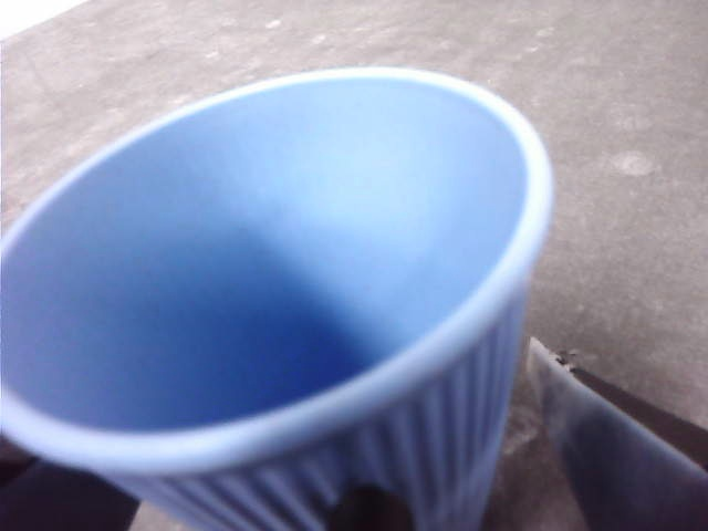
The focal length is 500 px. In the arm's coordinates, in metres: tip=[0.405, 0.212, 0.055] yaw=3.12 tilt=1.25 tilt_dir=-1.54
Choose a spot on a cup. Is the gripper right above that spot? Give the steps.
Cup: at (263, 299)
Going straight down, the gripper lands at: (379, 436)
Error right in the picture ≈ -0.021 m
Error up in the picture ≈ 0.004 m
Picture right, in the arm's axes = (cos(yaw), sin(yaw)) = (cos(3.12), sin(3.12)) = (-1.000, 0.022)
Picture up, in the arm's axes = (-sin(yaw), cos(yaw)) = (-0.022, -1.000)
Move = error right * picture right + error up * picture up = -0.021 * (-1.000, 0.022) + 0.004 * (-0.022, -1.000) = (0.021, -0.004) m
New position = tip + move = (0.405, 0.212) + (0.021, -0.004) = (0.426, 0.208) m
Distance to move = sqrt(0.021^2 + (-0.004)^2) = 0.021 m
Lined up (within 0.02 m)? 0.021 >= 0.02, so no
